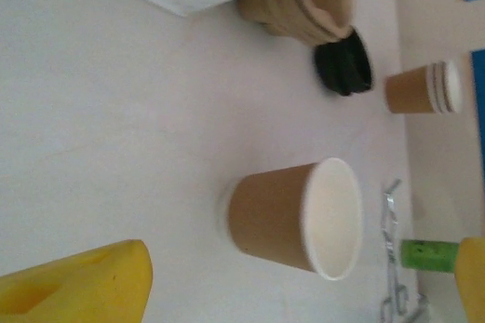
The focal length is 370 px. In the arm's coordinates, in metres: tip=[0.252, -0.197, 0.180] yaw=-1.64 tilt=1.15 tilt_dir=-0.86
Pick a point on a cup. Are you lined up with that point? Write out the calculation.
Cup: at (277, 220)
Spot straight below the gripper: (20, 239)
Gap right in the picture ≈ 0.123 m
Gap up in the picture ≈ 0.009 m
Picture right, in the arm's axes = (cos(yaw), sin(yaw)) = (cos(-1.64), sin(-1.64)) = (-0.069, -0.998)
Picture up, in the arm's axes = (-sin(yaw), cos(yaw)) = (0.998, -0.069)
Move = gap right × picture right + gap up × picture up = 0.123 × (-0.069, -0.998) + 0.009 × (0.998, -0.069) = (0.000, -0.123) m
Goal = tip + move = (0.252, -0.197) + (0.000, -0.123) = (0.252, -0.320) m
Distance to move = √(0.000² + (-0.123)²) = 0.123 m
Lined up (within 0.02 m)? 0.123 ≥ 0.02, so no
